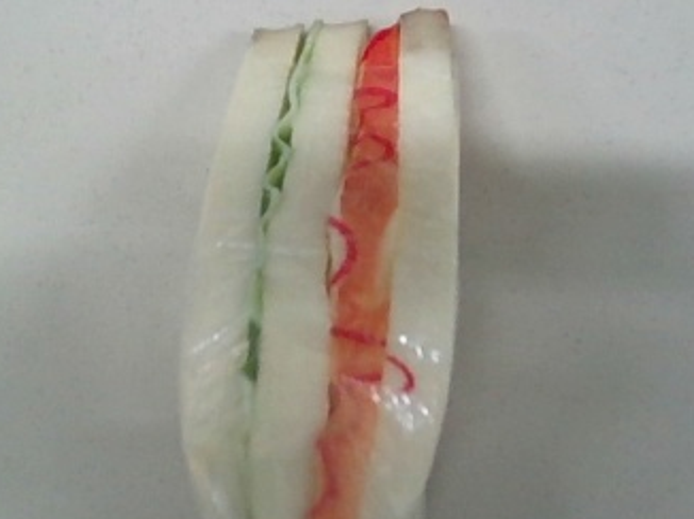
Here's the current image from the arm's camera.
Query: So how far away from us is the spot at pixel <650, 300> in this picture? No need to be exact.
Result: 214 mm.
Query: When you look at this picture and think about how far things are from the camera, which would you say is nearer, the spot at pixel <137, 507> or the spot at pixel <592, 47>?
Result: The spot at pixel <592, 47>.
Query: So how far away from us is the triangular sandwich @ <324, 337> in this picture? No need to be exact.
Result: 135 mm.
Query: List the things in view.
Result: A wrapped sandwich, a grey surface
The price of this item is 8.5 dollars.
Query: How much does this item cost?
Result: It costs 8.5 dollars.
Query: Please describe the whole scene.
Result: A sandwich with pale bread and clear, shiny wrapping lies on a plain light grey surface. Its layers face the camera, with a green filling on the left and an orange-red filling on the right. A soft shadow falls on the surface around it.
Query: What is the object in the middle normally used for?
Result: Eating as a snack or light meal
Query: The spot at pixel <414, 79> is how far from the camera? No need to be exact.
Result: 161 mm.
